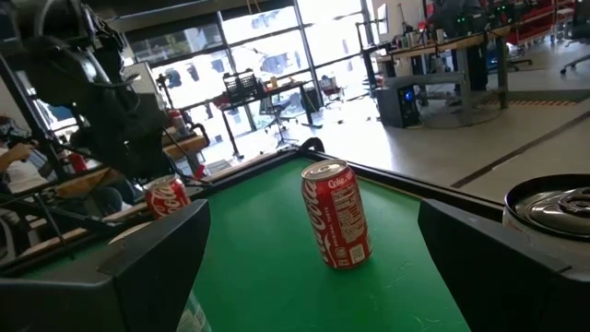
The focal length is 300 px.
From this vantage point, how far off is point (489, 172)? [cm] 200.8 cm.
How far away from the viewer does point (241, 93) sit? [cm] 356.9 cm.
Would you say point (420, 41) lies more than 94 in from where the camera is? Yes.
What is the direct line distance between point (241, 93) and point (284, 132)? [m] 0.939 m.
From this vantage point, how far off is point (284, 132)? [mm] 4281 mm.
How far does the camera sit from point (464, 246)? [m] 0.091 m.
